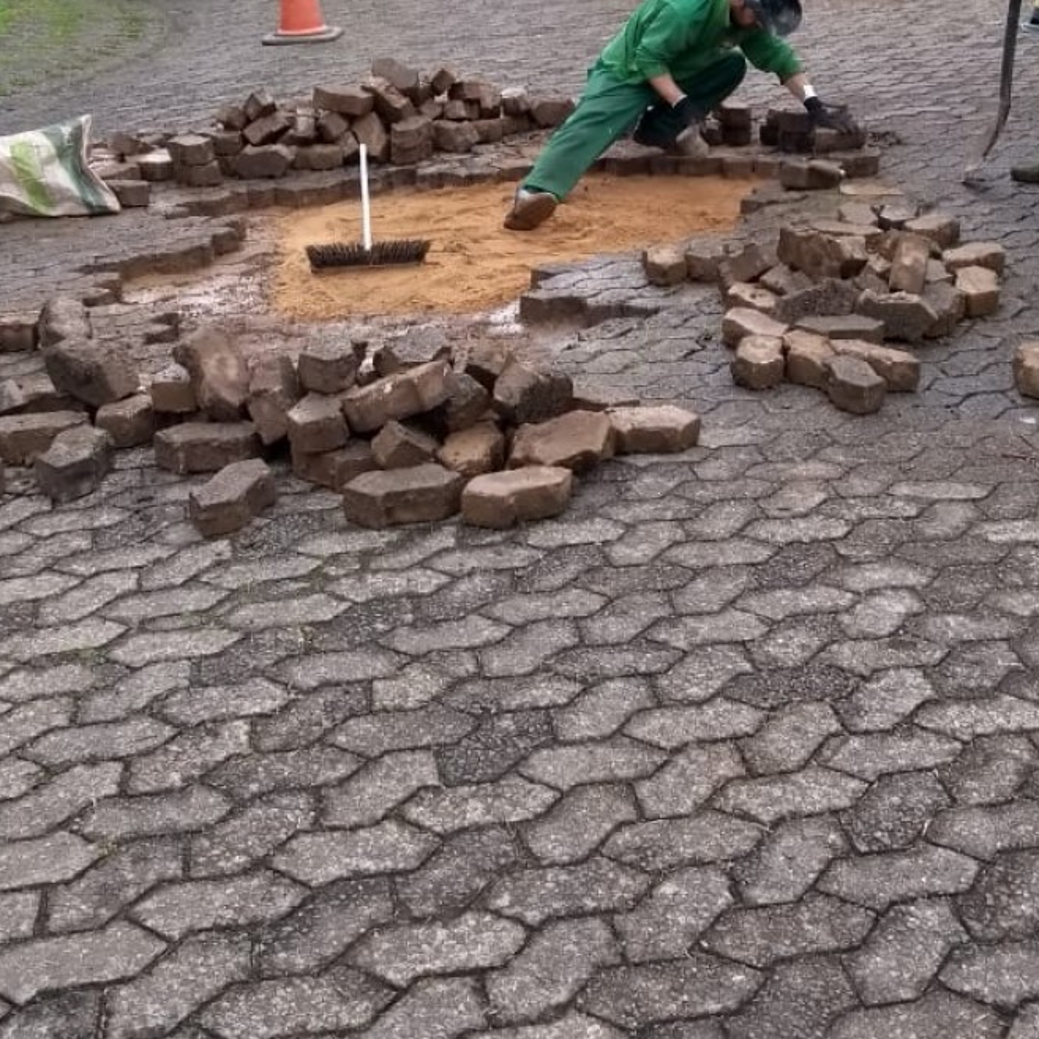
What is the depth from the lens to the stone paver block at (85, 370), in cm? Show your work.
Opposite edges: (46, 372), (137, 372)
Real span parallel to the image plane: about 27.3 cm
Span in pixels = 137 - 46 = 91 px
Focal length: about 1700 px
Distance = focal length * real span / span in pixels = 1700 * 27.3 / 91 = 510.0 cm
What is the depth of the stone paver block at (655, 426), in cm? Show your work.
Opposite edges: (612, 431), (700, 429)
Real span parallel to the image plane: about 25.3 cm
Span in pixels = sqrt((700 - 612)^2 + (431 - 429)^2) = 88 px
Distance = focal length * real span / span in pixels = 1700 * 25.3 / 88 = 488.8 cm
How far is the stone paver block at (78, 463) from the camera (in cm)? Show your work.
Opposite edges: (104, 431), (45, 496)
Real span parallel to the image plane: about 24.5 cm
Span in pixels = sqrt((104 - 45)^2 + (496 - 431)^2) = 88 px
Distance = focal length * real span / span in pixels = 1700 * 24.5 / 88 = 473.3 cm
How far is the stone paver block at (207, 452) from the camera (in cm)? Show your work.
Opposite edges: (155, 457), (258, 437)
Real span parallel to the image plane: about 29.7 cm
Span in pixels = sqrt((258 - 155)^2 + (457 - 437)^2) = 105 px
Distance = focal length * real span / span in pixels = 1700 * 29.7 / 105 = 480.9 cm
